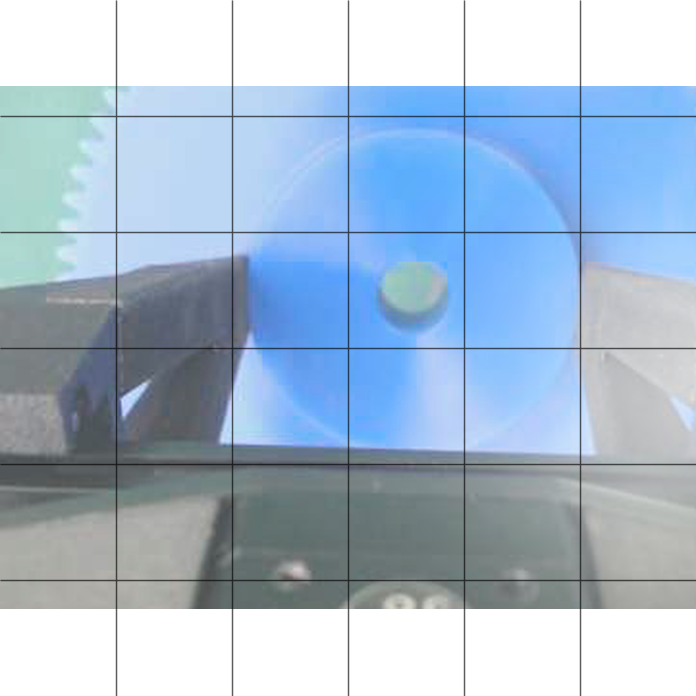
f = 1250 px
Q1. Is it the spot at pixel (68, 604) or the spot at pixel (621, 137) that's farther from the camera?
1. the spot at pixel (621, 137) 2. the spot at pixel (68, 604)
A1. 1.

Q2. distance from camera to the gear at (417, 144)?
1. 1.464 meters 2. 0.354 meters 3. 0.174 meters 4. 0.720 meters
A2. 3.

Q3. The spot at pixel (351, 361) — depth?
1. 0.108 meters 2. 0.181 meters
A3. 2.

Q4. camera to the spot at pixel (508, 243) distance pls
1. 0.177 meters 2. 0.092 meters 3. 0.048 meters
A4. 1.

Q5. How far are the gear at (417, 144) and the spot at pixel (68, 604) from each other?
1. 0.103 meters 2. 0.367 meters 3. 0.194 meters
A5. 1.

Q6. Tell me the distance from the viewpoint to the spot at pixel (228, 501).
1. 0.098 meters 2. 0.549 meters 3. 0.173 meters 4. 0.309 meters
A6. 1.

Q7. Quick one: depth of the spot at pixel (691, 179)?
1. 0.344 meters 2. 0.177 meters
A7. 2.

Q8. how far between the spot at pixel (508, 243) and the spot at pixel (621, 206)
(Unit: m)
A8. 0.018 meters

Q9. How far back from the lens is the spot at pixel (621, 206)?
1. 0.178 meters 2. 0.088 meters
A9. 1.

